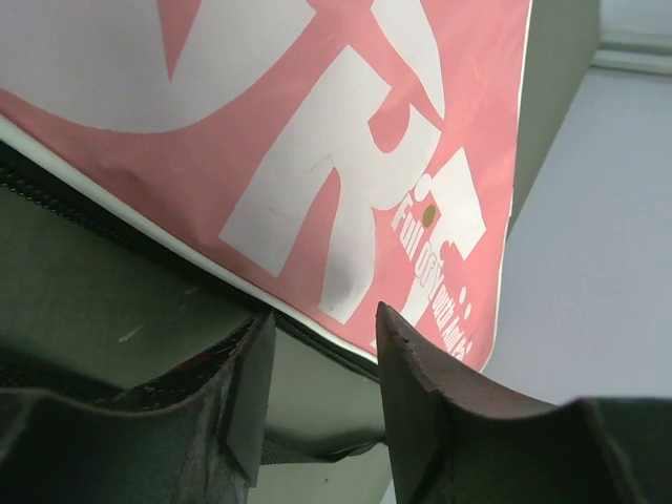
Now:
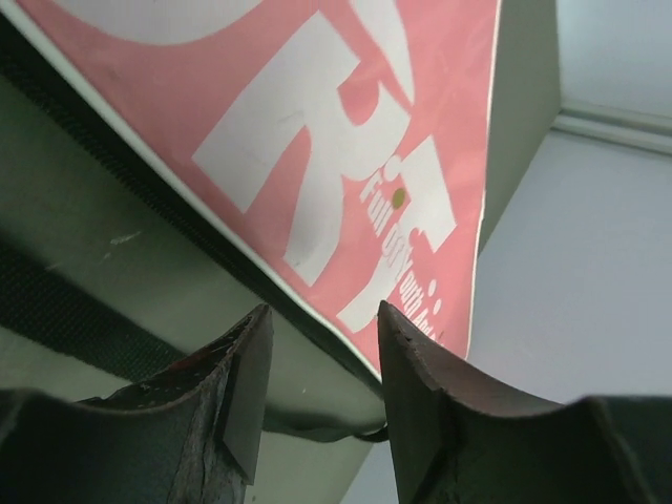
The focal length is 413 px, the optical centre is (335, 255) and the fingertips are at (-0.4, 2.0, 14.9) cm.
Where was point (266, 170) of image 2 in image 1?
[296, 225]
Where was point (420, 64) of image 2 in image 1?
[451, 75]
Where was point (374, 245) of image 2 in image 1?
[407, 269]
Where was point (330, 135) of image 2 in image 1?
[360, 171]
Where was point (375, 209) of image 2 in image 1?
[407, 233]
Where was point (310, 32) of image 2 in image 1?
[338, 70]
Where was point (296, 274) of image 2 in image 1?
[331, 317]
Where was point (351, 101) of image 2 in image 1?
[381, 130]
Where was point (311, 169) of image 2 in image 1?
[341, 211]
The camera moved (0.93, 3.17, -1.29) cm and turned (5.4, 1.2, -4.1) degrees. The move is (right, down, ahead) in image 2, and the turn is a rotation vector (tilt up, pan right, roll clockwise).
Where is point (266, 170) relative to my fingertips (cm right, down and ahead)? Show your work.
In image 1: (296, 225)
Lens distortion: small
Corrected for the turn = (296, 225) rotated by (-5.4, -1.2, 4.1) degrees = (288, 261)
Parallax in y = 261 - 170 = 91 px
Pixels from centre = 261 - 255 = 6 px
Depth = (focal length * move down - pixels from centre * move ahead) / parallax = (413 * 3.17 - 6 * (-1.29)) / 91 = (1309.21 - (-7.74)) / 91 = 1316.95 / 91 = 14.5 cm
Right of the camera = (x - centre x) * depth / focal length = (266 - 335) * 14.5 / 413 = -2.4 cm
Down from the camera = (y - centre y) * depth / focal length = (170 - 255) * 14.5 / 413 = -3.0 cm
From the fingertips = (right, down, depth) - fingertips = (-2.4, -3.0, 14.5) - (-0.4, 2.0, 14.9) = (-2.0, -5.0, -0.4) cm
Between the fingers? no
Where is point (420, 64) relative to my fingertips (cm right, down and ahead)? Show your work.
In image 1: (451, 75)
Lens distortion: small
Corrected for the turn = (451, 75) rotated by (-5.4, -1.2, 4.1) degrees = (449, 128)
Parallax in y = 128 - 64 = 64 px
Pixels from centre = 128 - 255 = -127 px
Depth = (focal length * move down - pixels from centre * move ahead) / parallax = (413 * 3.17 - (-127) * (-1.29)) / 64 = (1309.21 - 163.83) / 64 = 1145.38 / 64 = 17.9 cm
Right of the camera = (x - centre x) * depth / focal length = (420 - 335) * 17.9 / 413 = 3.7 cm
Down from the camera = (y - centre y) * depth / focal length = (64 - 255) * 17.9 / 413 = -8.3 cm
From the fingertips = (right, down, depth) - fingertips = (3.7, -8.3, 17.9) - (-0.4, 2.0, 14.9) = (4.1, -10.3, 3.0) cm
Between the fingers? no
